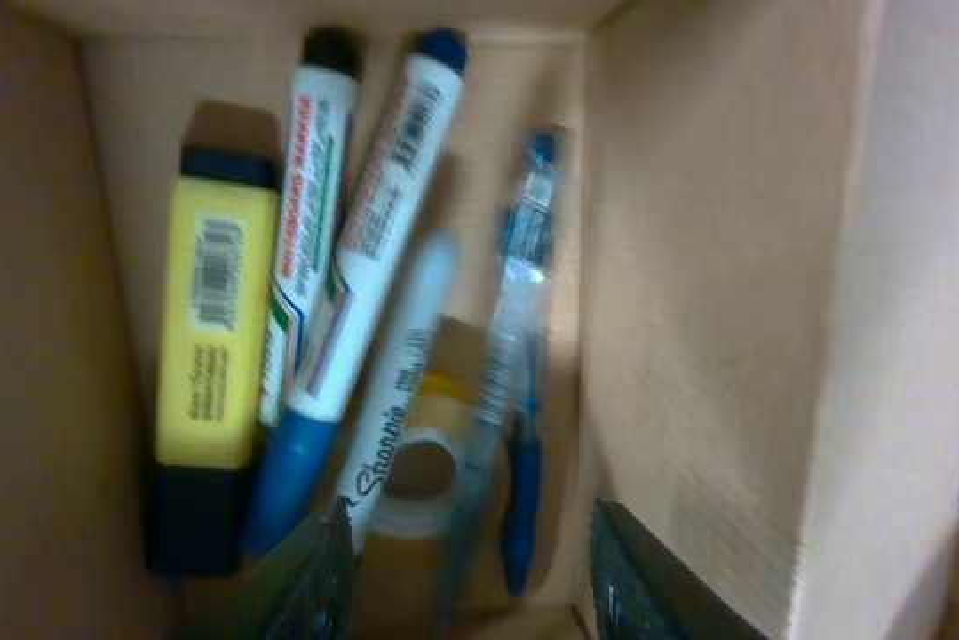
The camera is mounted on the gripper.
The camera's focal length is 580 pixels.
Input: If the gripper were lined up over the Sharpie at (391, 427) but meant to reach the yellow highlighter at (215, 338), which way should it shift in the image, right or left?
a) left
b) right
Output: a
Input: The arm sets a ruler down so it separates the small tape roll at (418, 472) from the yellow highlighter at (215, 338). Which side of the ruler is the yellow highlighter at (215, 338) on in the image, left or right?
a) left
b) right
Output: a
